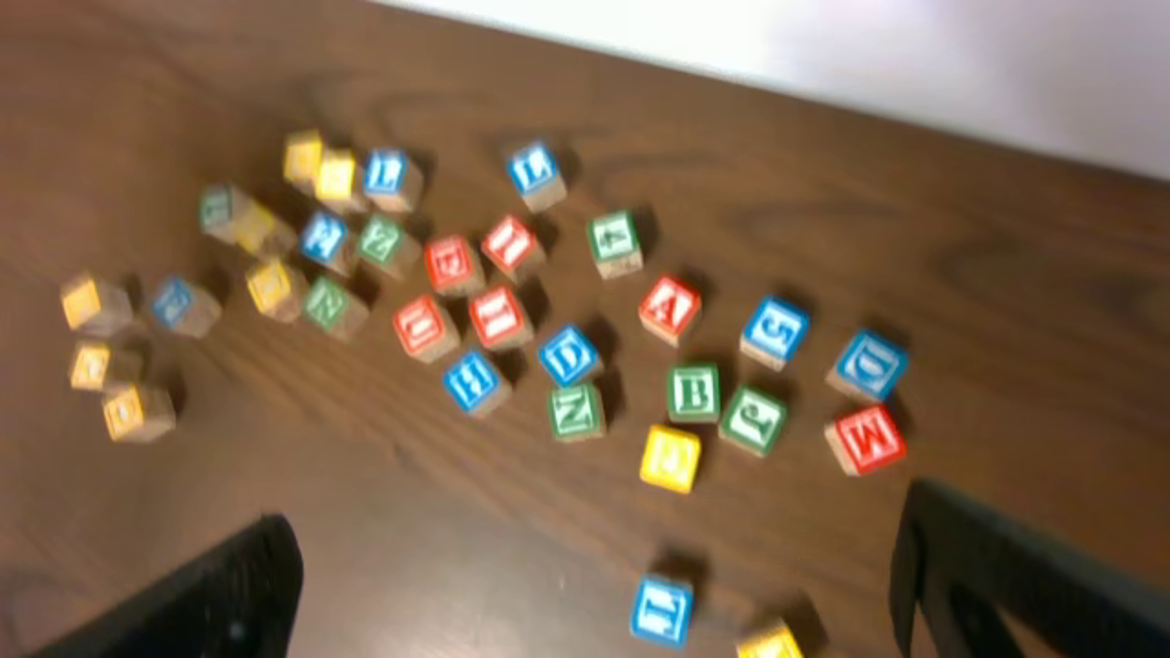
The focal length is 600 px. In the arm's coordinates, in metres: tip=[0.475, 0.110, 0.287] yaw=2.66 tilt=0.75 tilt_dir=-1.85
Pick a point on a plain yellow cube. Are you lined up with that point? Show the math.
Plain yellow cube: at (671, 446)
Spot straight below the gripper: (666, 519)
Offset right in the picture ≈ 0.006 m
Offset up in the picture ≈ 0.042 m
Picture right, in the arm's axes = (cos(yaw), sin(yaw)) = (cos(2.66), sin(2.66)) = (-0.886, 0.463)
Picture up, in the arm's axes = (-sin(yaw), cos(yaw)) = (-0.463, -0.886)
Move = offset right * picture right + offset up * picture up = 0.006 * (-0.886, 0.463) + 0.042 * (-0.463, -0.886) = (-0.025, -0.034) m
Goal = tip + move = (0.475, 0.110) + (-0.025, -0.034) = (0.450, 0.076) m
Distance to move = sqrt((-0.025)^2 + (-0.034)^2) = 0.042 m
Lined up (within 0.02 m)? 0.042 >= 0.02, so no
